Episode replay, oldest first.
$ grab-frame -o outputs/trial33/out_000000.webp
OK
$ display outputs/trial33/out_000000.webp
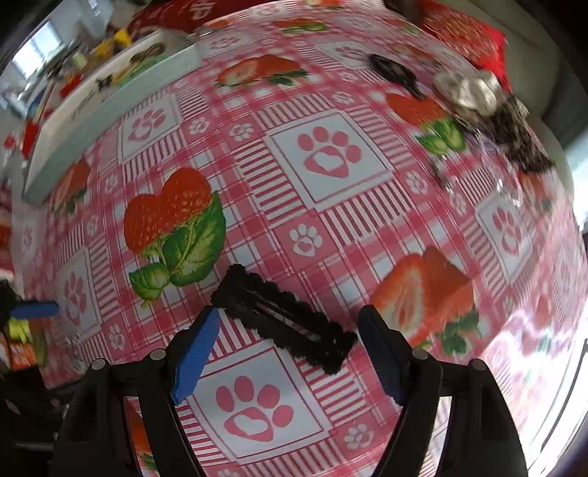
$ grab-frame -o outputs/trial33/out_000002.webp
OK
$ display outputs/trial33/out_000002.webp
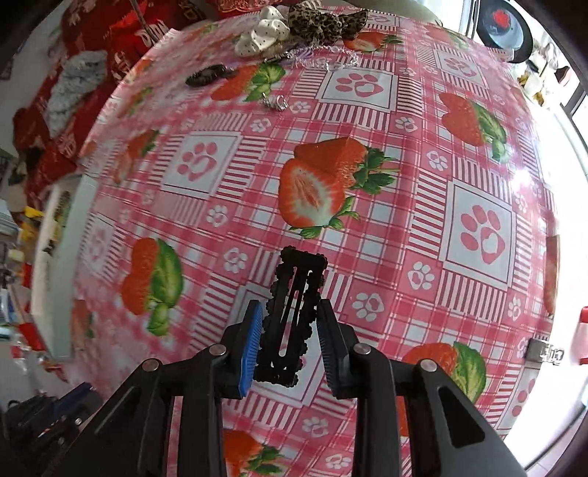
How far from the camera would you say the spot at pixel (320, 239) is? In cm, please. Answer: 15.0 cm
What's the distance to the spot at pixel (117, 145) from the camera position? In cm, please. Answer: 25.2 cm
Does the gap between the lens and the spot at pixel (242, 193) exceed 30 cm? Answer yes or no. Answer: no
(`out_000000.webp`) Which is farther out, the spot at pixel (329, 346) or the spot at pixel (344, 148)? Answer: the spot at pixel (344, 148)
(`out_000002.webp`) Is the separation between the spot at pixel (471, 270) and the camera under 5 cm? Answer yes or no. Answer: no
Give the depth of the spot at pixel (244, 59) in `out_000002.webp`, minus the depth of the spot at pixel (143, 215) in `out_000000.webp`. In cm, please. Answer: 8.3 cm
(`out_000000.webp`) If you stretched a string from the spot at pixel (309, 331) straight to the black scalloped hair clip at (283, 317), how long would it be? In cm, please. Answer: 1.6 cm
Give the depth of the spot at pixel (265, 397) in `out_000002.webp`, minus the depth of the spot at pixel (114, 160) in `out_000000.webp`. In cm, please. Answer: -2.2 cm
